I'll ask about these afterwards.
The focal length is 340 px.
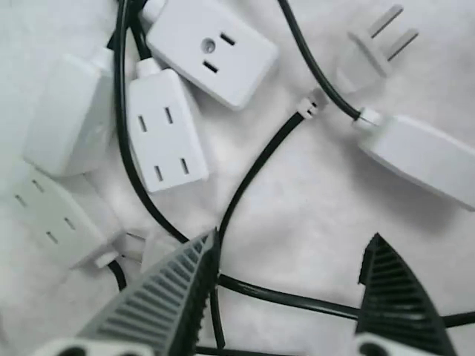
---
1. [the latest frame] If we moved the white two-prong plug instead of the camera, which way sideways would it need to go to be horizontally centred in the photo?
left
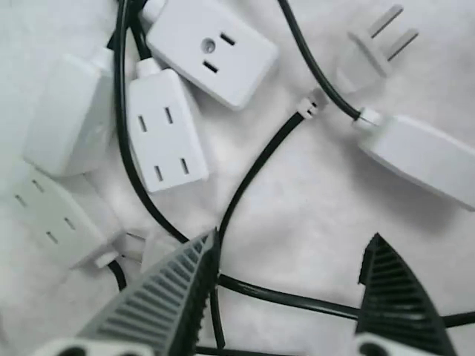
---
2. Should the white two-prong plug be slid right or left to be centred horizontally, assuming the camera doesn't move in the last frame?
left
